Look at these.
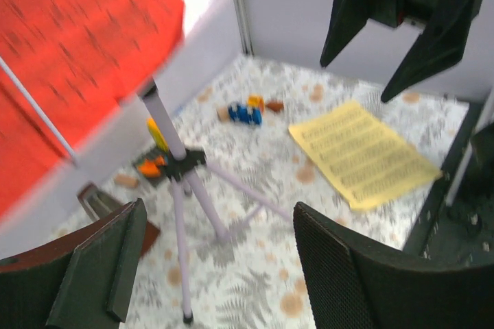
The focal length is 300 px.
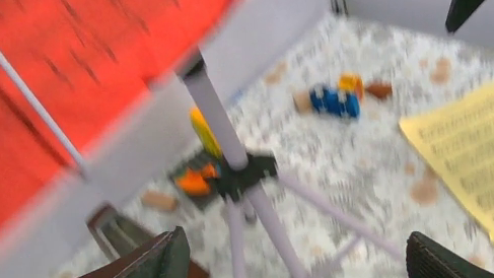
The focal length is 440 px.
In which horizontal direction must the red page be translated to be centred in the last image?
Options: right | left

right

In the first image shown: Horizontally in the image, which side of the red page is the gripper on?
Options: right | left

right

